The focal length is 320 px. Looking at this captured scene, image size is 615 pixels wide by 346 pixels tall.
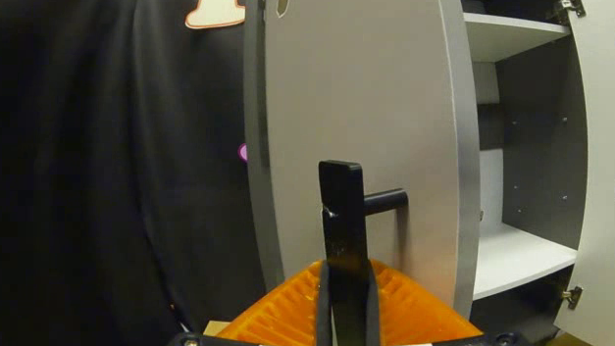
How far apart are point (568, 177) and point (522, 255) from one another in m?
0.062

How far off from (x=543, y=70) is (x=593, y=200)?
0.097 m

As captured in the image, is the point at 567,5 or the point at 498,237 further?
the point at 498,237

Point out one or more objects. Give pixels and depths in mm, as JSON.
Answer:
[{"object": "shoe cabinet", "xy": [504, 31], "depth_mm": 124}]

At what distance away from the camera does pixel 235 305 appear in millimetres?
306

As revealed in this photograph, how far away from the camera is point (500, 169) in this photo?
0.216m

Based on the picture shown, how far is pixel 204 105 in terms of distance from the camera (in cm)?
25.7

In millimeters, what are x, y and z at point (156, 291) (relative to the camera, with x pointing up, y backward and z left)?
(-143, -277, 157)

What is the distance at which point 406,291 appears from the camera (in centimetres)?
10.1

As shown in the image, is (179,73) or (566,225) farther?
(179,73)

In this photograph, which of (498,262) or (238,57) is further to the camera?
(238,57)

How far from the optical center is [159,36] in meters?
0.238

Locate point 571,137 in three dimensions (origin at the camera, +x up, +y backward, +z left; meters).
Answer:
(0.016, -0.132, -0.149)

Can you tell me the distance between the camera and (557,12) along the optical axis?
4.35 inches

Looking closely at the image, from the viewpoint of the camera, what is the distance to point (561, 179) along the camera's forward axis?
146 millimetres

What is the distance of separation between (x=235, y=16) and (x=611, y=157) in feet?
0.974

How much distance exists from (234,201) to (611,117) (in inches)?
11.21

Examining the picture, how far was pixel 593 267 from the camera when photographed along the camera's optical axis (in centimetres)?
11.4
